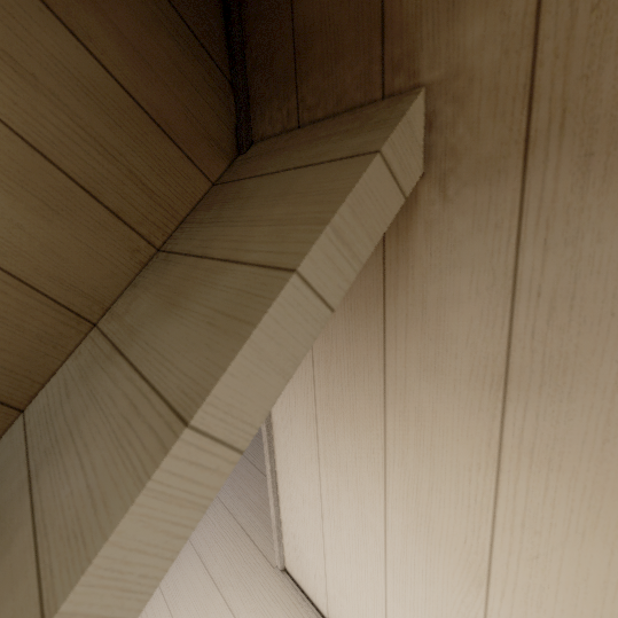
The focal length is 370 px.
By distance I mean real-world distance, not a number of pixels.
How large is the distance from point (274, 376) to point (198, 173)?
65cm

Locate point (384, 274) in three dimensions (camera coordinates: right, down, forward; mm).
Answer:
(145, -66, 703)

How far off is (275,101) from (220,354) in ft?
2.19

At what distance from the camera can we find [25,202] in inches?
27.9

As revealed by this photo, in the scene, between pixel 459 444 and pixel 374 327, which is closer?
pixel 459 444

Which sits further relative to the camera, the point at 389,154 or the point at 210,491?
the point at 389,154

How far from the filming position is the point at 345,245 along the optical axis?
51cm

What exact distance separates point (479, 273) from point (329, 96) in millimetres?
451

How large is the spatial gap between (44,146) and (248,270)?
526mm

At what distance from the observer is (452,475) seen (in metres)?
0.68

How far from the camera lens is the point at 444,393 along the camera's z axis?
0.65 m

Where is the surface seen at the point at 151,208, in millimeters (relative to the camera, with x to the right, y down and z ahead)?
(-366, -236, 854)

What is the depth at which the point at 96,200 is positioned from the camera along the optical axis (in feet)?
2.57

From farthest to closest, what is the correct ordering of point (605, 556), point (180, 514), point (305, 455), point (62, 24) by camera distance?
point (305, 455), point (62, 24), point (605, 556), point (180, 514)

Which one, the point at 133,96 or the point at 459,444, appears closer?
the point at 459,444

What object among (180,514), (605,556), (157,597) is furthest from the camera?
(157,597)

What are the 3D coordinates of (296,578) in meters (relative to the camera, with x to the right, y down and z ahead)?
(-0.04, 0.96, 1.31)

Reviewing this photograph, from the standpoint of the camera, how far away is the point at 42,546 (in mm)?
434

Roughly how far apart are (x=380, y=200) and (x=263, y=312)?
25 cm

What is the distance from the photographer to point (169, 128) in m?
0.85

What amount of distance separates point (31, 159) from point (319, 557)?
1.28 m

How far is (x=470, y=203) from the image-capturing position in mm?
547

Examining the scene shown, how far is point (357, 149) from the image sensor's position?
0.57 meters
